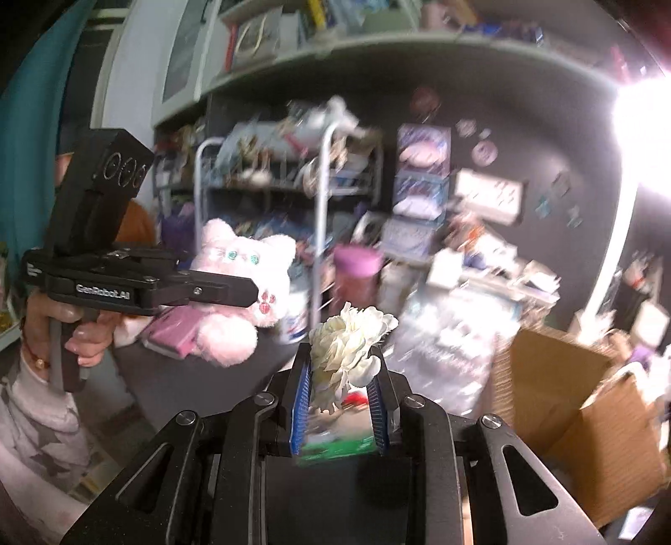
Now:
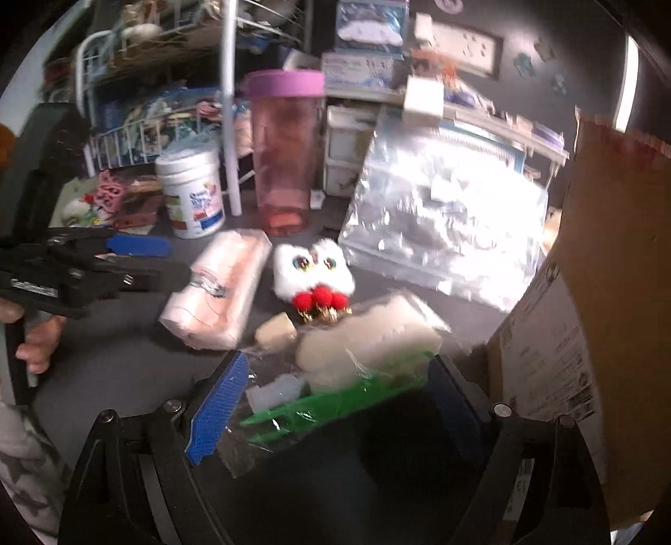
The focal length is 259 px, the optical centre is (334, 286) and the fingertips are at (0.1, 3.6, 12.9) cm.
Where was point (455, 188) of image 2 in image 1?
[457, 335]
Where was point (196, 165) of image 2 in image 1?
[296, 299]
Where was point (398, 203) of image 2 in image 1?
[416, 346]
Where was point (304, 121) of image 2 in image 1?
[364, 289]
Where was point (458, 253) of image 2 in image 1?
[451, 380]
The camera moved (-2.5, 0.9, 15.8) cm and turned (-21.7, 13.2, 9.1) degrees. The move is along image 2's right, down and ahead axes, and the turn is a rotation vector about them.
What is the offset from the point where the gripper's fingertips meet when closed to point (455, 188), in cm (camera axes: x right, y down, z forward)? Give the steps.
Same point in image 1: (457, 335)
Lens distortion: significant, but it mostly cancels in the depth
Without the rotation = (457, 335) rotated by (21.7, -13.2, -9.1) degrees = (389, 221)
Parallax in x = 389 - 455 = -66 px
Pixels from centre = 389 - 334 = 55 px
Depth = (focal length · move right - pixels from centre · move ahead) / parallax = (259 · (-2.5) - 55 · 15.8) / (-66) = (-647.5 - 869) / (-66) = -1516.5 / (-66) = 23.0 cm
Right of the camera ≈ 12.3 cm
Down from the camera ≈ -10.0 cm
From the fingertips = (right, down, depth) - fingertips = (12.3, -10.0, 23.0) - (0.1, 3.6, 12.9) = (12.2, -13.6, 10.1) cm
Would the fingertips close on that exact spot? no
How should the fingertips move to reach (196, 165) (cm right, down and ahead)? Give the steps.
Same point in image 1: (296, 299)
Lens distortion: too large to triangulate
Depth ≈ 20.5 cm
Right of the camera ≈ -13.4 cm
Down from the camera ≈ -11.7 cm
From the fingertips = (right, down, depth) - fingertips = (-13.4, -11.7, 20.5) - (0.1, 3.6, 12.9) = (-13.5, -15.3, 7.6) cm
Would the fingertips close on that exact spot? no
